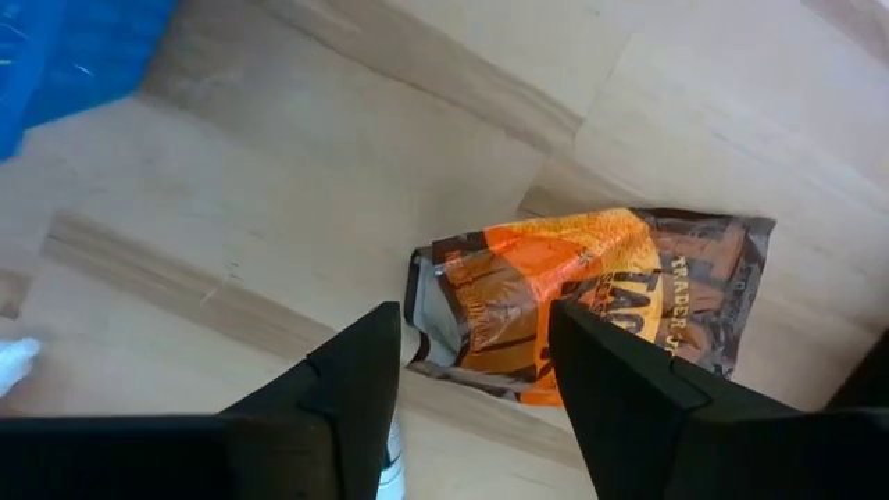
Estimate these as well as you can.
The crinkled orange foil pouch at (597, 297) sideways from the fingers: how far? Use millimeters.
36 millimeters right
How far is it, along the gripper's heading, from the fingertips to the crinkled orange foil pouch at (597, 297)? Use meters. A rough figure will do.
0.03 meters
